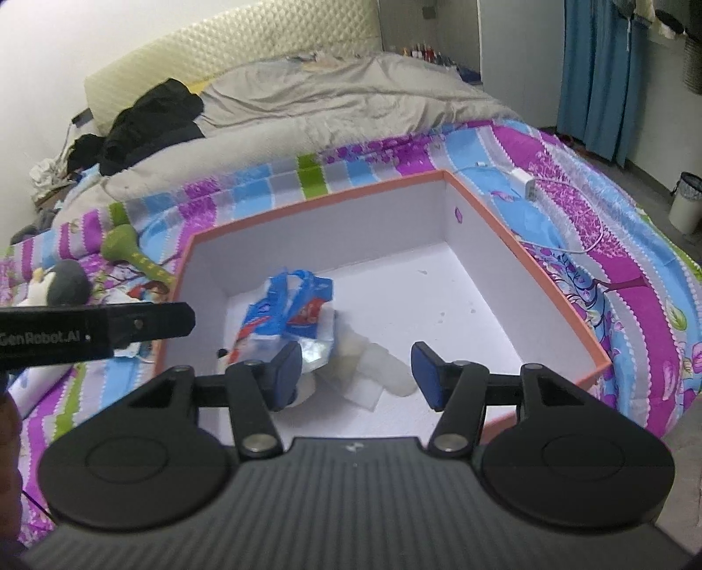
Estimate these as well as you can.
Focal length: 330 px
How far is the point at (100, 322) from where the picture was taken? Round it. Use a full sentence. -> The z-distance from the camera to the point at (100, 322) is 6 inches.
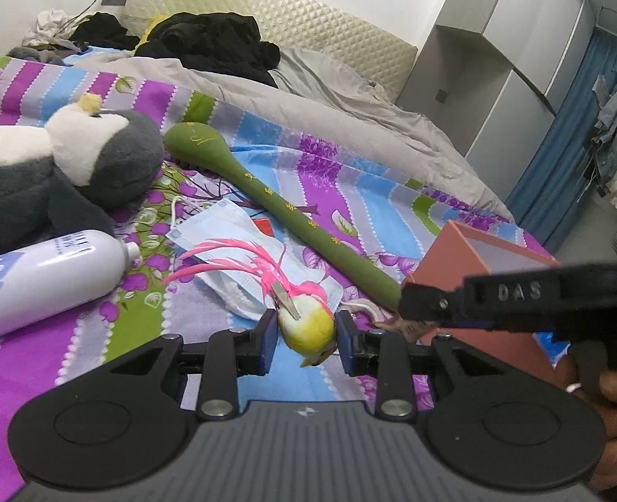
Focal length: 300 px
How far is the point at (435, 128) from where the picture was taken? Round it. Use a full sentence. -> The z-distance from the camera to the point at (435, 128) is 47 inches.
